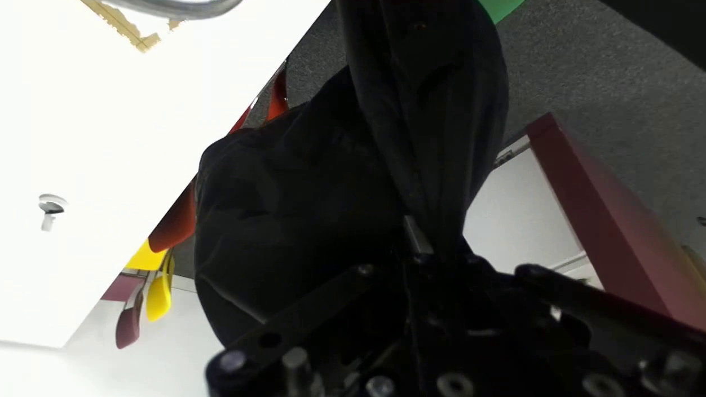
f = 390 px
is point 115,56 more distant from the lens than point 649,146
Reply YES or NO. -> NO.
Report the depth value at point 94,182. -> About 1.36 m.
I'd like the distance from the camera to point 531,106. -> About 2.17 m.
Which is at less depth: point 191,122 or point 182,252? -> Point 191,122.
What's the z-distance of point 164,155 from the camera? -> About 1.28 m.
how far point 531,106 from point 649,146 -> About 0.99 m.
